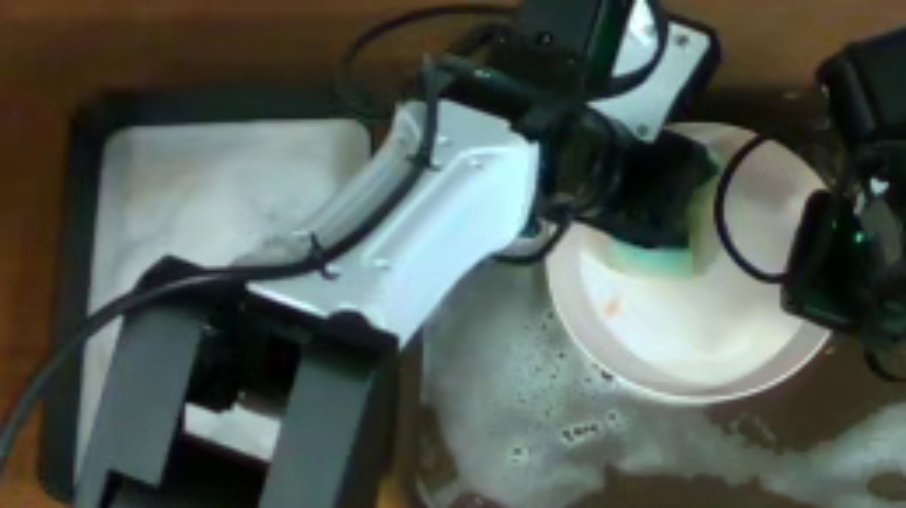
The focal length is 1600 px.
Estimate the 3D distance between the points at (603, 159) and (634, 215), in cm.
5.6
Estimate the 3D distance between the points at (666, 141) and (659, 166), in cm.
1.4
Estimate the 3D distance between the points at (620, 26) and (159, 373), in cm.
34.6
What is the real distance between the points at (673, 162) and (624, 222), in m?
0.043
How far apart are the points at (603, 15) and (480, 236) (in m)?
0.168
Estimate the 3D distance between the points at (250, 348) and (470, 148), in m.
0.146
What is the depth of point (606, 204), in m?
0.871
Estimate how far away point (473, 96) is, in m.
0.711
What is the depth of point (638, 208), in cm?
88.4
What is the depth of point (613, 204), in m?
0.877
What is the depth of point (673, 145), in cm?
87.8
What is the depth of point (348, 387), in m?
0.534
